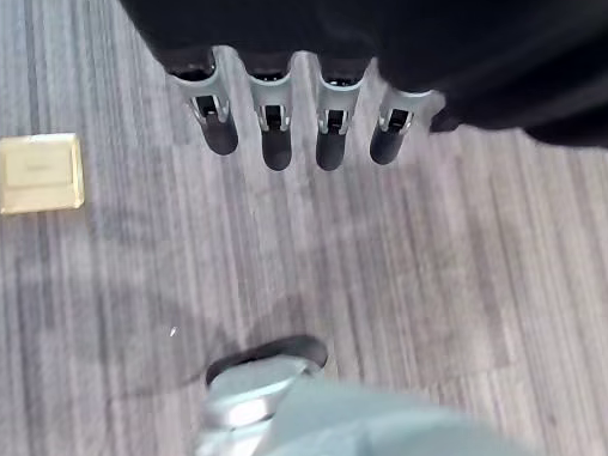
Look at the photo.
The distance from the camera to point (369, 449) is 22 centimeters.
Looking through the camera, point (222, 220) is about 57 centimeters away.
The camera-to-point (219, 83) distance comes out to 13 centimeters.
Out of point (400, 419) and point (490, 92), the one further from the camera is point (400, 419).
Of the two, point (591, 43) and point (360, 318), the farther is point (360, 318).
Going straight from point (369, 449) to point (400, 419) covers 3 centimeters.
